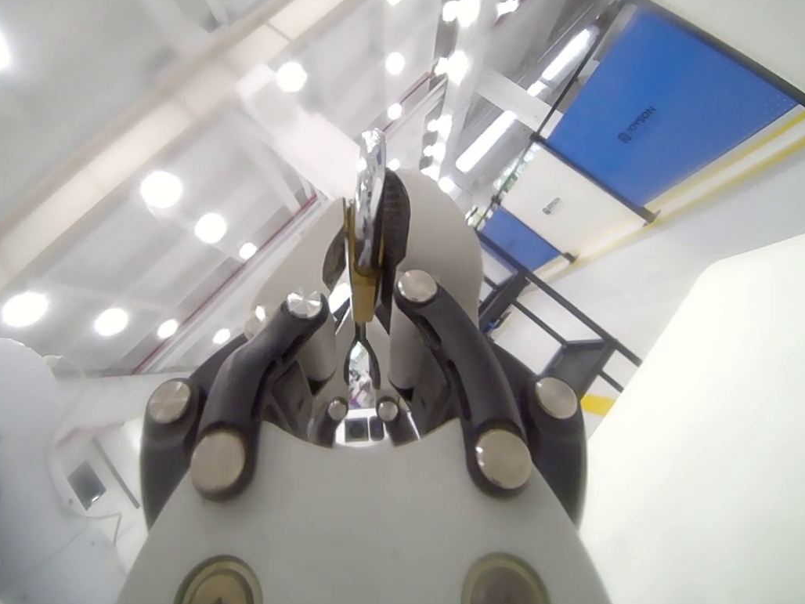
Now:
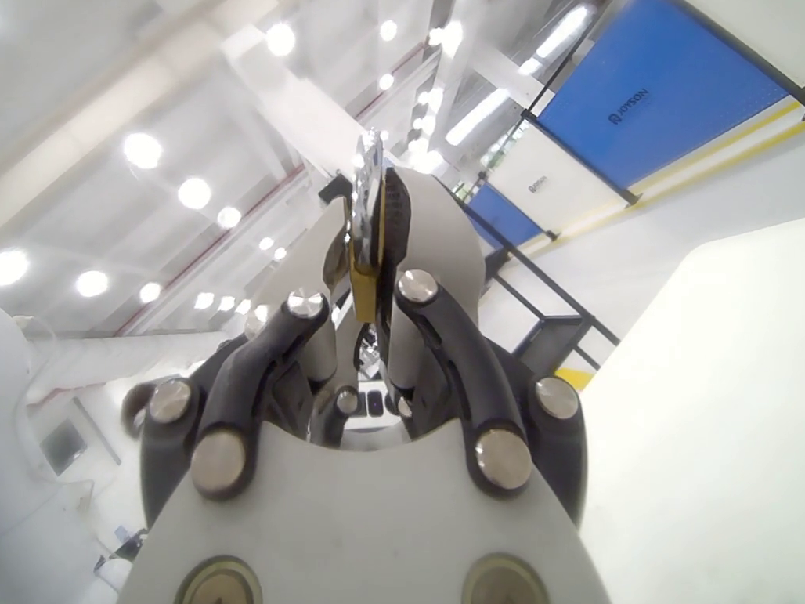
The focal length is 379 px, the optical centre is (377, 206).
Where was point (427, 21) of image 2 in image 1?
[432, 52]
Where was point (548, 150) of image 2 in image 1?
[559, 171]
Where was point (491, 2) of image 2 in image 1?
[494, 31]
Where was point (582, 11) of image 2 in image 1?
[585, 33]
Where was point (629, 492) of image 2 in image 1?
[652, 520]
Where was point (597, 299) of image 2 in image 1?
[618, 322]
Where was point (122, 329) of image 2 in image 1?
[140, 366]
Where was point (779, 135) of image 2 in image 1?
[792, 145]
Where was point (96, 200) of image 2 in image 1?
[116, 238]
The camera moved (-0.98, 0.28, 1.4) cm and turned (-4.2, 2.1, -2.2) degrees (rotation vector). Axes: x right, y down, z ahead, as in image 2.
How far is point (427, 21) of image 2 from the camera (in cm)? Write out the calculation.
Same point in image 1: (432, 52)
Lens distortion: small
Corrected for the turn = (432, 52) rotated by (4.2, -2.1, 2.2) degrees = (426, 22)
Parallax in x = 426 - 427 = -1 px, too small to triangulate
Estimated depth ≈ 414.1 cm
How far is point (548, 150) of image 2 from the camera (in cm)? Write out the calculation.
Same point in image 1: (559, 171)
Lens distortion: small
Corrected for the turn = (559, 171) rotated by (4.2, -2.1, 2.2) degrees = (545, 150)
Parallax in x = 545 - 548 = -3 px, too small to triangulate
Estimated depth ≈ 327.6 cm
